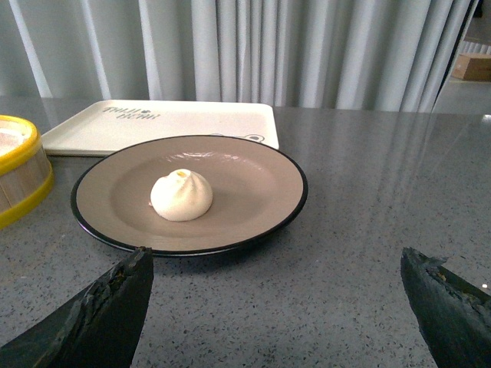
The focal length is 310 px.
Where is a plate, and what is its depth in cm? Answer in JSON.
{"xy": [258, 184], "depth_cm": 34.0}
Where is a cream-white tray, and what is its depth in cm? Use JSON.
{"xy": [111, 126], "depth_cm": 58.7}
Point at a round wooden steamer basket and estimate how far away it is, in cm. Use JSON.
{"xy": [26, 172], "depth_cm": 32.8}
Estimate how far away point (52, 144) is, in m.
0.498
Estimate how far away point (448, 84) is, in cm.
67.9
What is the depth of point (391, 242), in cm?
30.3
